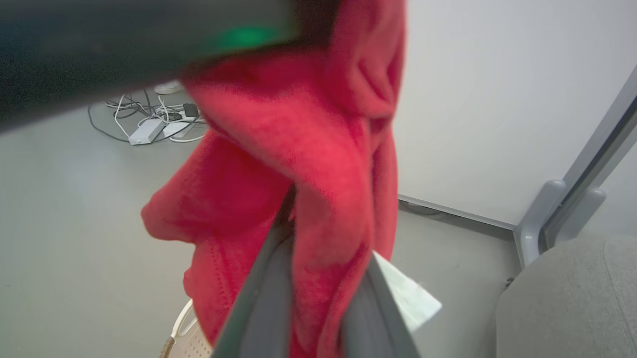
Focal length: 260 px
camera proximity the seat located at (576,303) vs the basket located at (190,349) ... the seat
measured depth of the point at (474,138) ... 590 millimetres
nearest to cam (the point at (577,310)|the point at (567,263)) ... the point at (577,310)
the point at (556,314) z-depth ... 309 millimetres
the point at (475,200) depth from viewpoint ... 682 millimetres
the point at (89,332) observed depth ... 545 millimetres
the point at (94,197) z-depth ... 878 millimetres
